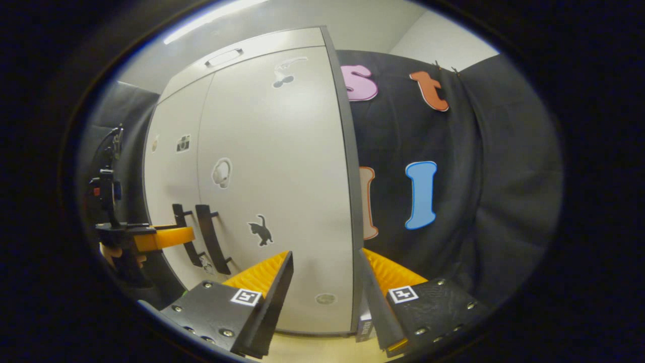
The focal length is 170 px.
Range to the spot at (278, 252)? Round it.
21 centimetres.
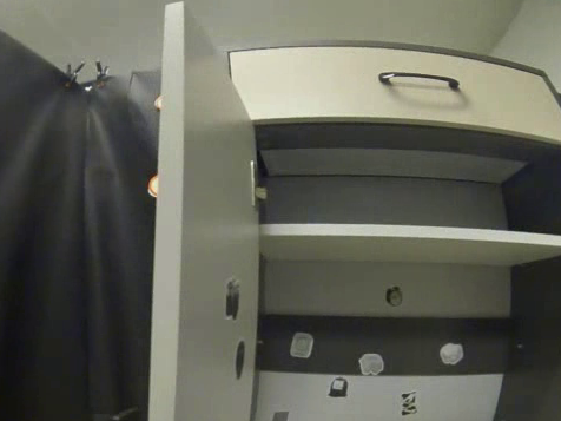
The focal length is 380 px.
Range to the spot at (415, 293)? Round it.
63 centimetres.
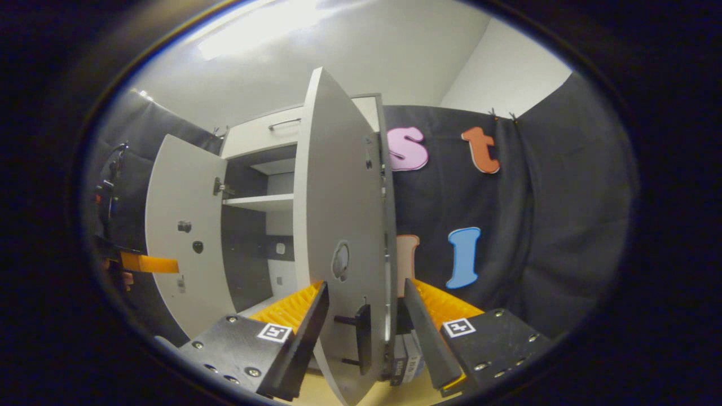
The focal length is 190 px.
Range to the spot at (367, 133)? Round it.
32 centimetres.
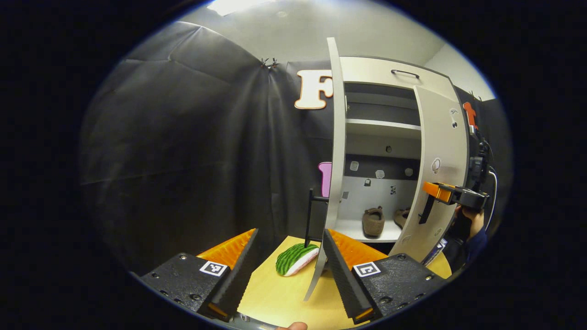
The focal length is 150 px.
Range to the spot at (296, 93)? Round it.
76 centimetres.
